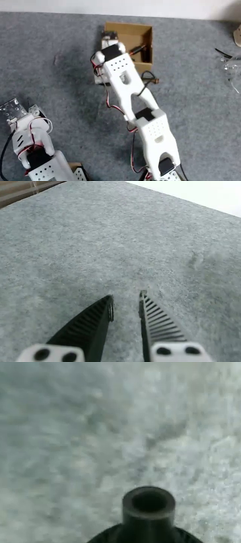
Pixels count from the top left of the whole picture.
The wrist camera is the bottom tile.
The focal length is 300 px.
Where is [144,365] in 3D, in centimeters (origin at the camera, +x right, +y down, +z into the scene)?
(1.4, -4.7, 16.8)

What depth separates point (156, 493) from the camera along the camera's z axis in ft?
0.38

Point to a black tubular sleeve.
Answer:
[148, 510]

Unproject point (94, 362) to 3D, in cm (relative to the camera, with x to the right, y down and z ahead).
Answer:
(-1.4, -4.9, 17.3)

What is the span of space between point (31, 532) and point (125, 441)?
9.3 cm

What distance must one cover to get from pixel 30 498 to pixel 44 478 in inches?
0.71

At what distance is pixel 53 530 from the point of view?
8.10 inches

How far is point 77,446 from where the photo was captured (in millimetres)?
188

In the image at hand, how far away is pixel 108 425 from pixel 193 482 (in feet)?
0.20

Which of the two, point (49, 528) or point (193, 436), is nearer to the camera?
point (193, 436)

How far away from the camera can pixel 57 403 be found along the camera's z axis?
0.600 ft

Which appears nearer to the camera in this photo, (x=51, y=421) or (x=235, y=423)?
(x=235, y=423)

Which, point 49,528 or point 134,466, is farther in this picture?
point 49,528

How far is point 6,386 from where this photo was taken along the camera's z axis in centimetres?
18.6

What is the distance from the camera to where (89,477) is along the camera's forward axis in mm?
191

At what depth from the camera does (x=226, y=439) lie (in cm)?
16.9

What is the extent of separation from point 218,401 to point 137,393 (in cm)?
4.6

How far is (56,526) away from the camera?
205 millimetres
